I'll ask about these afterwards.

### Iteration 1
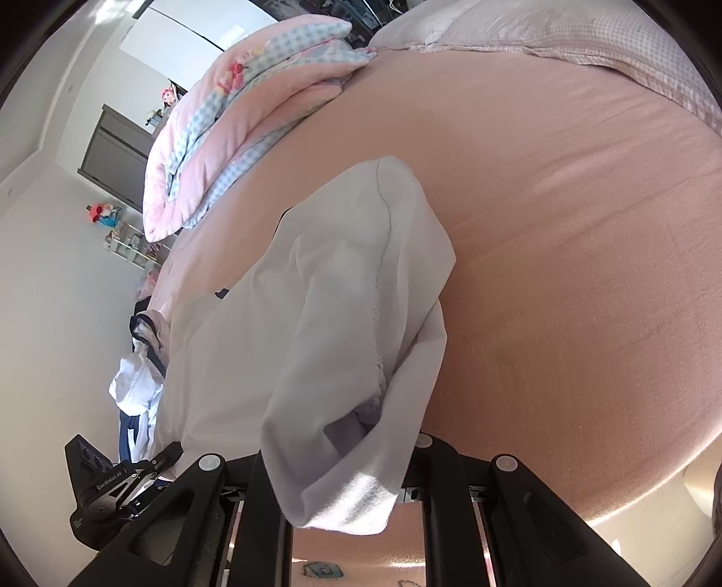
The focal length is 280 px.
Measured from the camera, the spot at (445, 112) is 219 mm away.

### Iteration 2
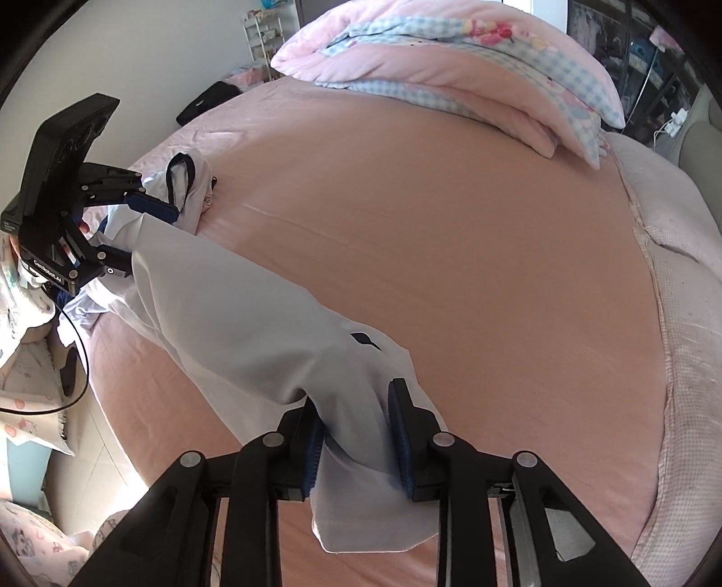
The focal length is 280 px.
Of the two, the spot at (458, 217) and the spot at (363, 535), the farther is the spot at (458, 217).
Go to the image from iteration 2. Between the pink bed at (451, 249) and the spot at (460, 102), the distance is 465 mm.
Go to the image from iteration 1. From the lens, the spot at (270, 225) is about 359 mm away.

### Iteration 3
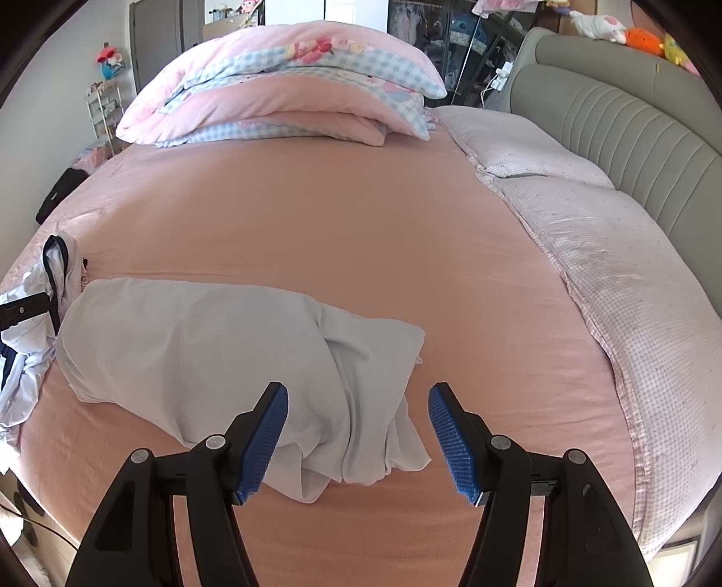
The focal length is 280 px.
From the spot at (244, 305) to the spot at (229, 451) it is 139 mm.
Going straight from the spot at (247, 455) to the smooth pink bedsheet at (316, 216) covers 355 mm.
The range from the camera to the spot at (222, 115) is 513 mm.
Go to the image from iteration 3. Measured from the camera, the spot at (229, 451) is 68 mm away.

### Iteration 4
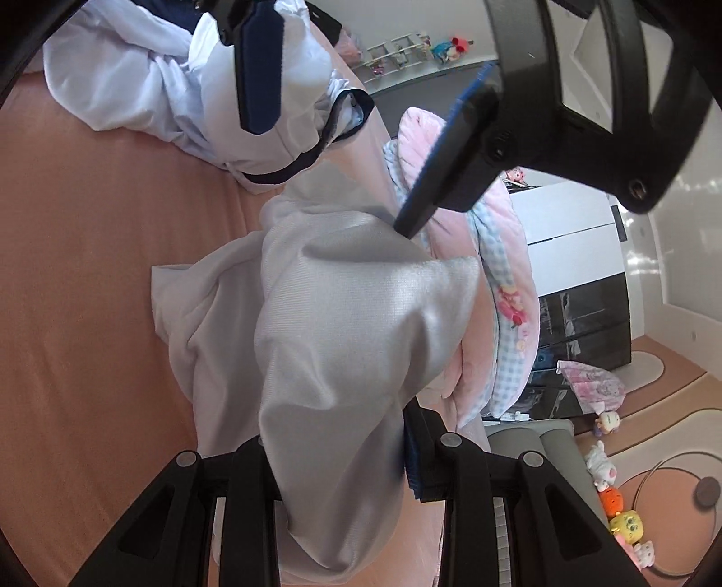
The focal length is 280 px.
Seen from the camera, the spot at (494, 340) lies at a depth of 675 mm.
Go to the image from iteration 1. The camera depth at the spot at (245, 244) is 402 mm.
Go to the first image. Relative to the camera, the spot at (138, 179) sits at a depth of 1948 mm.
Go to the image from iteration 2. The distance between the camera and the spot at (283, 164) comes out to 438 mm.
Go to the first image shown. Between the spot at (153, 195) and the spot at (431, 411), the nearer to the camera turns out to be the spot at (431, 411).
